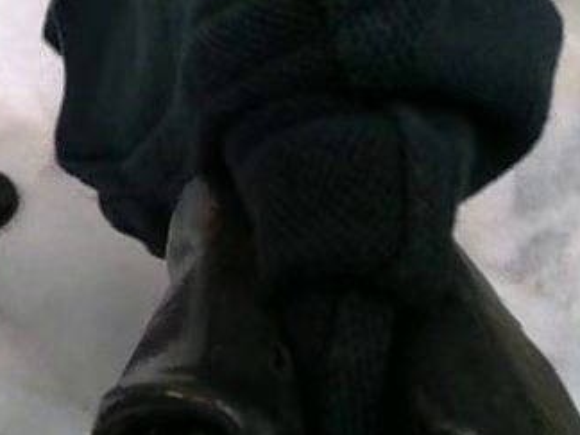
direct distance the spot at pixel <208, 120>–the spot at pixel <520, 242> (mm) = 832
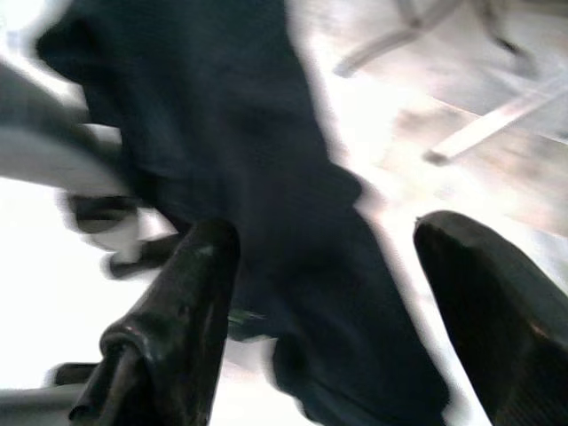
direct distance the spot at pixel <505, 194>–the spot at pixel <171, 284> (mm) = 1053
